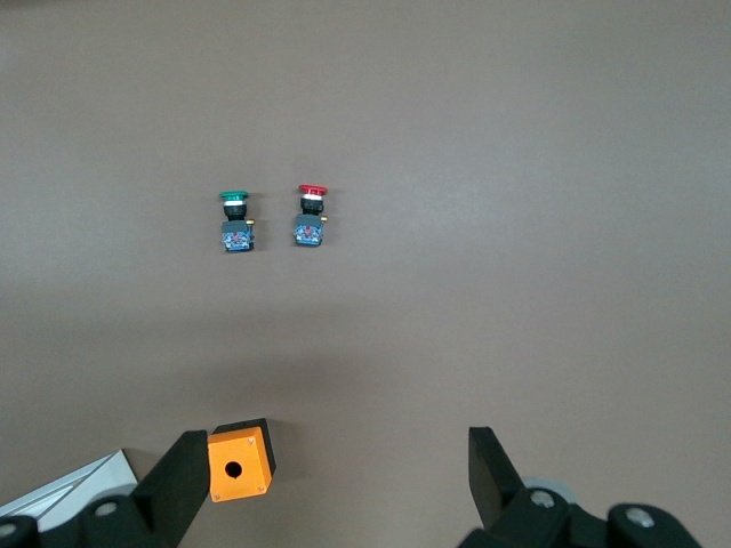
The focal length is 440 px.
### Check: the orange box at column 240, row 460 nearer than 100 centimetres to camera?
Yes

